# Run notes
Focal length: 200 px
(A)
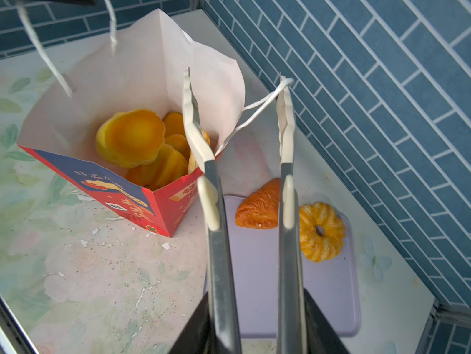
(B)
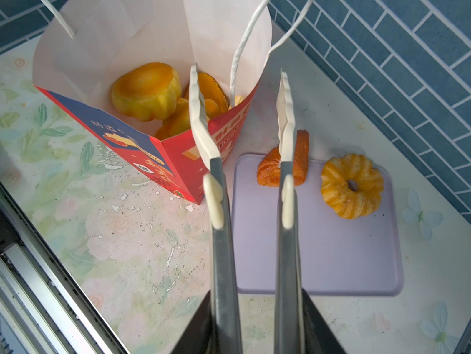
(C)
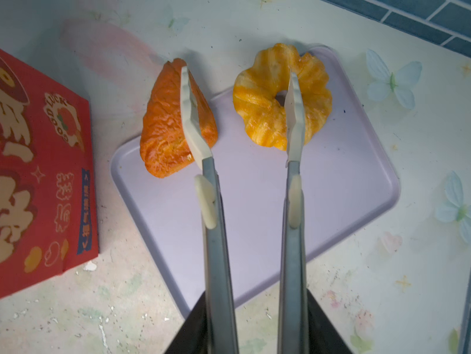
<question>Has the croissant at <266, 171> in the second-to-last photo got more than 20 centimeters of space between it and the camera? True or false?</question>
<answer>true</answer>
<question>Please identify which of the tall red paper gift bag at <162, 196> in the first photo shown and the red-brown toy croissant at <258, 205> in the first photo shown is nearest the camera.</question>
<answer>the tall red paper gift bag</answer>
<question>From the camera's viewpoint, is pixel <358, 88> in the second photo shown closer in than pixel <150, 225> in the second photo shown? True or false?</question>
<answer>false</answer>
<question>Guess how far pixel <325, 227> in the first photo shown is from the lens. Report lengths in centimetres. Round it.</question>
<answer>about 48 centimeters</answer>
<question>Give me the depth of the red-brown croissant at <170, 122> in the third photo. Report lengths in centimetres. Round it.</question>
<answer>about 26 centimeters</answer>
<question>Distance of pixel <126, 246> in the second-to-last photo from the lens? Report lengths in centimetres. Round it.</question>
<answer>about 40 centimeters</answer>
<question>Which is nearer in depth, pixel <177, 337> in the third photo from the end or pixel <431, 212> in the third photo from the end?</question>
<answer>pixel <177, 337> in the third photo from the end</answer>
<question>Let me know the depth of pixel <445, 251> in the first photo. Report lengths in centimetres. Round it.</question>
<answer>about 46 centimeters</answer>
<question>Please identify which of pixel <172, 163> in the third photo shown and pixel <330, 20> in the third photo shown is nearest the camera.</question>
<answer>pixel <172, 163> in the third photo shown</answer>
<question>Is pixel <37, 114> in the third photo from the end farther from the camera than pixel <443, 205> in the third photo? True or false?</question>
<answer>false</answer>
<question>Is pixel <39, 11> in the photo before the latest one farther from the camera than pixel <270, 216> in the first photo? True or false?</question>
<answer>true</answer>
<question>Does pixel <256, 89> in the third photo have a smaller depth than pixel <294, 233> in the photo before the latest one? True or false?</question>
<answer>false</answer>
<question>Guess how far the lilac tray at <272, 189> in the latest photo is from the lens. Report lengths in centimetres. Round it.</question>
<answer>about 30 centimeters</answer>
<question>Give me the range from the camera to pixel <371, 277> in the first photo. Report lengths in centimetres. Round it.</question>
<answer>about 50 centimeters</answer>
